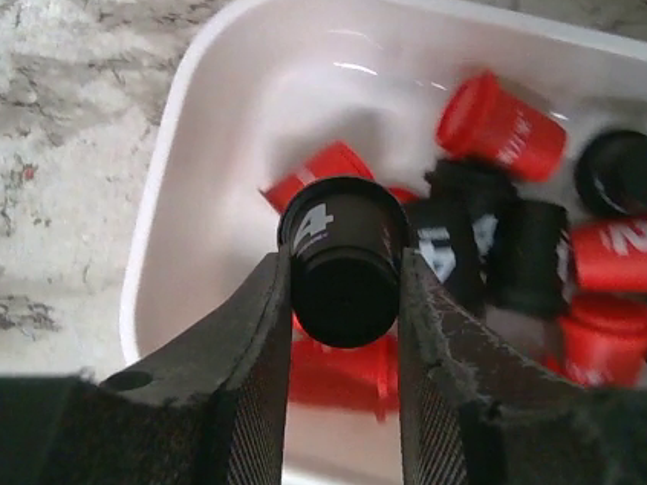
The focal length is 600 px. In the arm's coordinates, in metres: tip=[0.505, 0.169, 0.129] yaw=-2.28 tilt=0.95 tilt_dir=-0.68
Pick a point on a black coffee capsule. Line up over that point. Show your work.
Black coffee capsule: at (346, 228)
Going straight down, the gripper lands at: (331, 270)
Offset right in the image ≈ 0.005 m
Offset up in the image ≈ 0.010 m
Image right, in the arm's axes = (cos(yaw), sin(yaw)) = (cos(-2.28), sin(-2.28)) = (-0.651, -0.759)
Image up, in the arm's axes = (-sin(yaw), cos(yaw)) = (0.759, -0.651)
Move = offset right · image right + offset up · image up = 0.005 · (-0.651, -0.759) + 0.010 · (0.759, -0.651) = (0.004, -0.010) m
New position = tip + move = (0.505, 0.169) + (0.004, -0.010) = (0.509, 0.159) m
Distance to move = √(0.004² + (-0.010)²) = 0.011 m
Lined up to begin with (within 0.02 m)? 0.011 < 0.02, so yes
